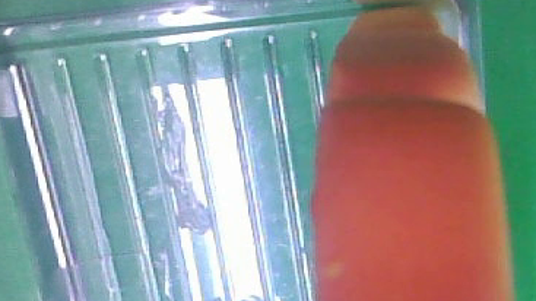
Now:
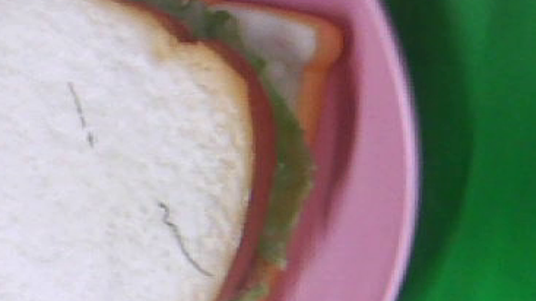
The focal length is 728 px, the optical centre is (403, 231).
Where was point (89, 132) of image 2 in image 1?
out of view
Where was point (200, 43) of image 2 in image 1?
out of view
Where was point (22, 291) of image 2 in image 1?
out of view
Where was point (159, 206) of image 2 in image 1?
out of view
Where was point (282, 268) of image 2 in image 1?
out of view
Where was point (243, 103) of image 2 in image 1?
out of view
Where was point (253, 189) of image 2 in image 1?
out of view
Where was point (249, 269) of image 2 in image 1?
out of view
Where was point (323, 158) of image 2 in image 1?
out of view
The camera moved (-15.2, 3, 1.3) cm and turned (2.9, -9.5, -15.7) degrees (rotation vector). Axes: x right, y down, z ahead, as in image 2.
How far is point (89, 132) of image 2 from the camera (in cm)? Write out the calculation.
In image 1: out of view, so can't triangulate
Depth by eye ≈ 19.8 cm
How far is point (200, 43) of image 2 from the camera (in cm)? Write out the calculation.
In image 1: out of view, so can't triangulate
Depth by eye ≈ 19.5 cm
